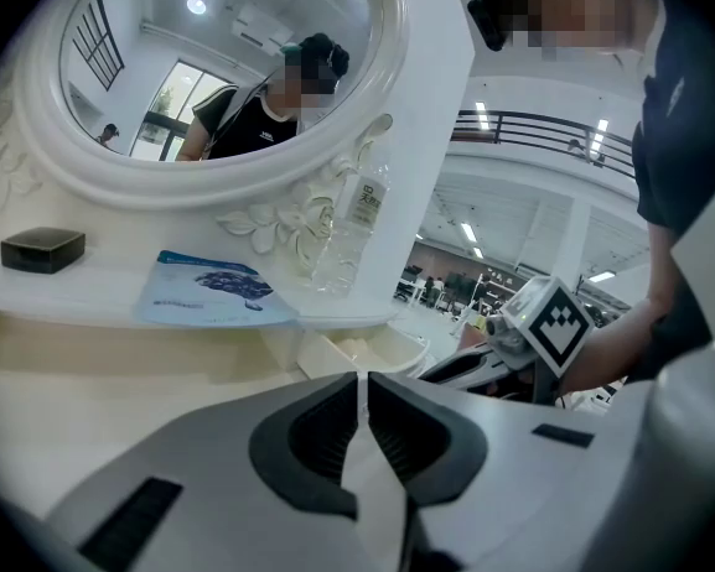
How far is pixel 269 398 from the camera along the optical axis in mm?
68

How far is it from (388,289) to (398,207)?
0.252 metres

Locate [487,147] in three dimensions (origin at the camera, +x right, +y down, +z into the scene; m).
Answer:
(1.598, -1.715, 1.694)

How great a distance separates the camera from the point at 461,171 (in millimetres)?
2009

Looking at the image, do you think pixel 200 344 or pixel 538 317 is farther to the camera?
pixel 200 344

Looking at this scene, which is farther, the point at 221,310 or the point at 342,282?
the point at 342,282

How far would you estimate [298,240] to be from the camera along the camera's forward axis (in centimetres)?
26.3

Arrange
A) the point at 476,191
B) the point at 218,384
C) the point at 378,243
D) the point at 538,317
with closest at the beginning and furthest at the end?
the point at 538,317 < the point at 218,384 < the point at 378,243 < the point at 476,191

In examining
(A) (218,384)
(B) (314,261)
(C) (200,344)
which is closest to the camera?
(A) (218,384)

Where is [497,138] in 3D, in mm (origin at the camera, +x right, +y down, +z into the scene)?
(1910, -2043, 1771)

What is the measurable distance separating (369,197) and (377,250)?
0.249 metres

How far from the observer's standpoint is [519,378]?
0.130 metres

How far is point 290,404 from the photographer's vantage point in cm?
6.5

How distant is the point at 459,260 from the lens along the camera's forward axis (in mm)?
4476

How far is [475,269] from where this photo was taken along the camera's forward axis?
427.9 centimetres

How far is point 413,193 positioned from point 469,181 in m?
2.469

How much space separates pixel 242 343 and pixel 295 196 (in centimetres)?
21.2

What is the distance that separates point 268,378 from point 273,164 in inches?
9.81

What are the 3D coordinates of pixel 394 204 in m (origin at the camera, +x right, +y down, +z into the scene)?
(0.094, -0.207, 0.448)

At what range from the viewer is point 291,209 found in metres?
0.243

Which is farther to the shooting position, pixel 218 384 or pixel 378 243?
pixel 378 243

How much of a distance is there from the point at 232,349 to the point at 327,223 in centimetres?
21.3

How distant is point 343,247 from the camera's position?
24.6 cm
